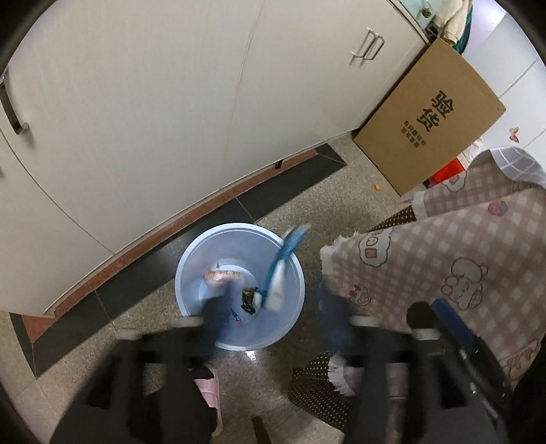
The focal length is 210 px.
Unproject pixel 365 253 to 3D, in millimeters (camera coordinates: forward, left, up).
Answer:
(296, -139, -39)

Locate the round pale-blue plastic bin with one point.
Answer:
(239,285)

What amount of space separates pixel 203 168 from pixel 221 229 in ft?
0.591

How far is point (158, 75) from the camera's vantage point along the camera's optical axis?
0.191 m

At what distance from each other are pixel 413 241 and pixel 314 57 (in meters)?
0.412

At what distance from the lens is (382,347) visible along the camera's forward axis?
0.226 feet

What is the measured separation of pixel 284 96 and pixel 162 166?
311 mm

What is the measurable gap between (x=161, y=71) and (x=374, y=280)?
44.3 centimetres

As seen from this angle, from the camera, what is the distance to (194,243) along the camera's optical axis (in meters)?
0.370

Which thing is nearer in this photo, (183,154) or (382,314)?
(382,314)

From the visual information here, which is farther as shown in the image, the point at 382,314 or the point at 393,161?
the point at 393,161

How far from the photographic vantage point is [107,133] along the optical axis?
204 mm

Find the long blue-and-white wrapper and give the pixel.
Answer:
[278, 273]

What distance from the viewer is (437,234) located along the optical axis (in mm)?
192

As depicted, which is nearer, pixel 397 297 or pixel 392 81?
pixel 397 297

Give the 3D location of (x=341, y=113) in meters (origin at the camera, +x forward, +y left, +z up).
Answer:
(0.716, -0.269, 0.456)

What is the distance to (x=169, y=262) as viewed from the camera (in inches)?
23.10

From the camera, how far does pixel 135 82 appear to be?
174mm

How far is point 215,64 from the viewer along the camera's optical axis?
0.772 ft
